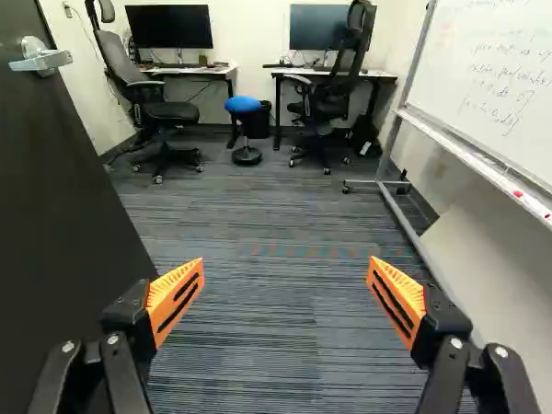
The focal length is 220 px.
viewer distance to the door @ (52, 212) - 50 centimetres
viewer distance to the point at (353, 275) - 120 centimetres
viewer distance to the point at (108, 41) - 158 centimetres
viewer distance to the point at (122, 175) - 205 centimetres
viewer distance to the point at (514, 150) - 71 centimetres
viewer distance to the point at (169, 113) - 176 centimetres
